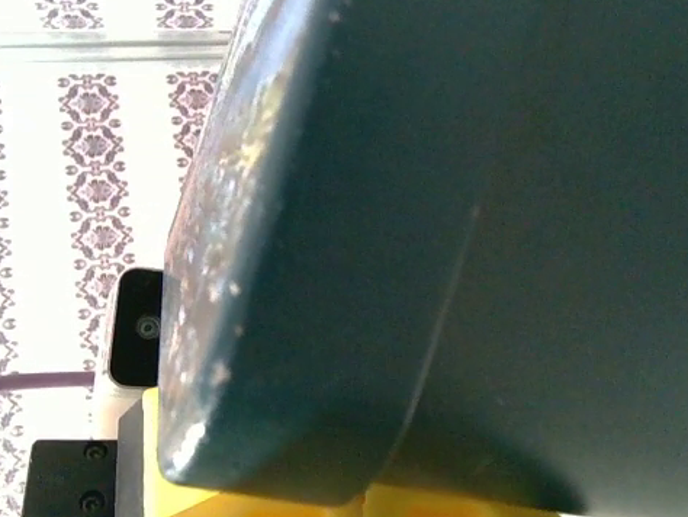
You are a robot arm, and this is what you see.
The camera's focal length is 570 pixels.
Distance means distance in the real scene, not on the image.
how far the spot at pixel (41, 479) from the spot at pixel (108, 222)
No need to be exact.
60 centimetres
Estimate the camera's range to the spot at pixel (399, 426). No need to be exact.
6 centimetres
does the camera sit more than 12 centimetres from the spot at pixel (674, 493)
No
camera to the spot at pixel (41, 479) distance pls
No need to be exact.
16 centimetres
